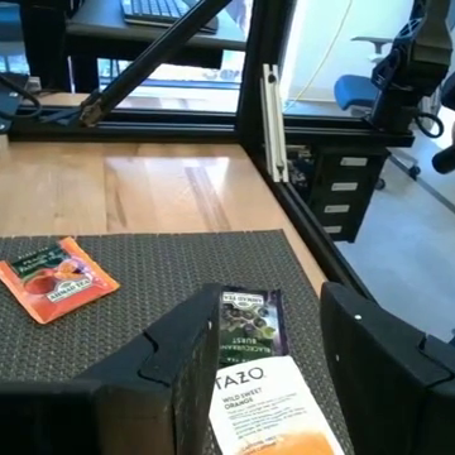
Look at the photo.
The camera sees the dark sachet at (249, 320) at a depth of 31.5 centimeters.
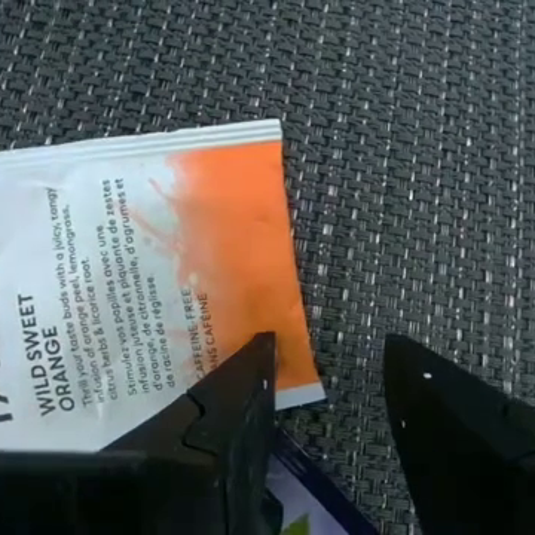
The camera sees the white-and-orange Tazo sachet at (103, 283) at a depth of 10.8 centimeters.
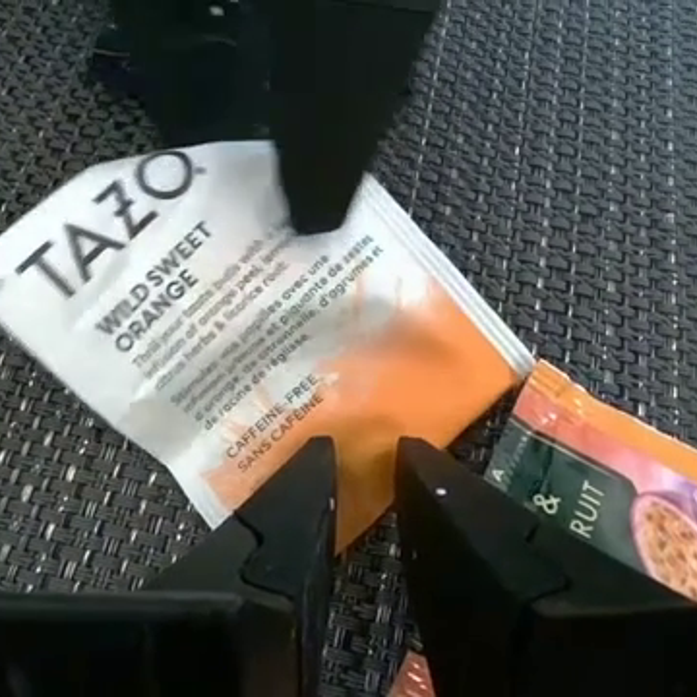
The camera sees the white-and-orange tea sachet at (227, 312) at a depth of 10.3 centimeters.
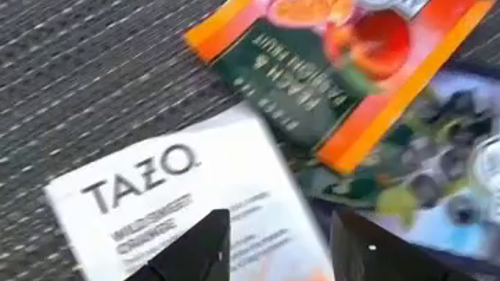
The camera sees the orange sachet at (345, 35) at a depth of 14.2 centimeters.
